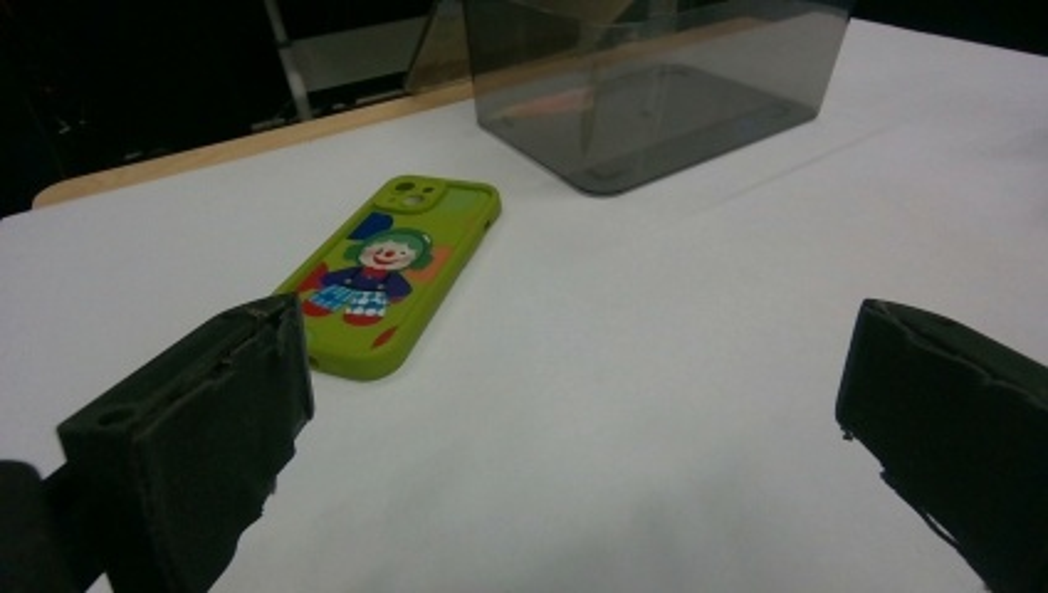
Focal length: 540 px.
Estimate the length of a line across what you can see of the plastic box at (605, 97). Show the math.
Physical size ≈ 25.4 cm
Endpoints: (475, 97), (824, 97)
Size in pixels = 824 − 475 = 349 px
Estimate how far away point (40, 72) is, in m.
1.35
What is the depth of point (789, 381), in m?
0.21
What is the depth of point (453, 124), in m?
0.42
